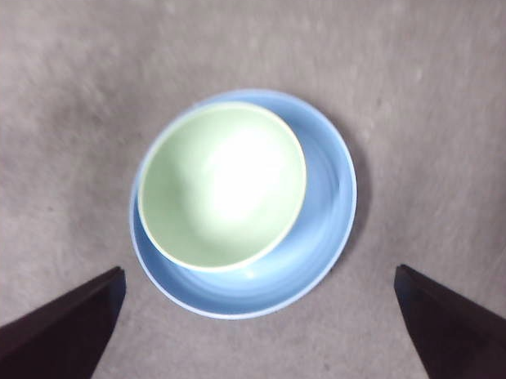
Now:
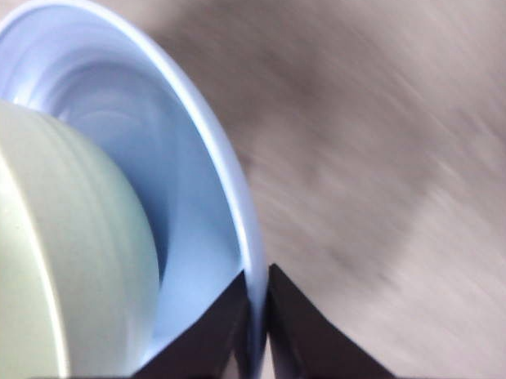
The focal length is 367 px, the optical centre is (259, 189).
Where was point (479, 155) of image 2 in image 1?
[384, 114]
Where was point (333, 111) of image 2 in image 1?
[312, 98]
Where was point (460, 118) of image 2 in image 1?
[374, 99]
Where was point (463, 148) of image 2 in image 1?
[376, 111]
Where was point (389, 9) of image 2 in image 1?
[339, 55]
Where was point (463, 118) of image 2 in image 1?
[375, 99]
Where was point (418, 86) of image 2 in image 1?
[354, 86]
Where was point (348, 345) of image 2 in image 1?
on the gripper
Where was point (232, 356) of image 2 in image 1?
on the gripper
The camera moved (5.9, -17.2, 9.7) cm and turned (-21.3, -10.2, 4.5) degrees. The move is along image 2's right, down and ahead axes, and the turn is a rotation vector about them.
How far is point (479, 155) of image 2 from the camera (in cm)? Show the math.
Match in image 1: (384, 114)
Lens distortion: small
Corrected for the turn = (384, 114) rotated by (21.3, 10.2, -4.5) degrees = (480, -80)
Disparity in y = -80 - 155 = -235 px
Pixels from centre = -80 - 189 = -269 px
Depth = (focal length × move down - pixels from centre × move ahead) / disparity = (367 × (-17.2) - (-269) × 9.7) / (-235) = (-6312.4 - (-2609.3)) / (-235) = -3703.1 / (-235) = 15.8 cm
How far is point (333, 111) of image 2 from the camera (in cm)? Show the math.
Match in image 1: (312, 98)
Lens distortion: small
Corrected for the turn = (312, 98) rotated by (21.3, 10.2, -4.5) degrees = (384, -88)
Disparity in y = -88 - 111 = -199 px
Pixels from centre = -88 - 189 = -277 px
Depth = (focal length × move down - pixels from centre × move ahead) / disparity = (367 × (-17.2) - (-277) × 9.7) / (-199) = (-6312.4 - (-2686.9)) / (-199) = -3625.5 / (-199) = 18.2 cm
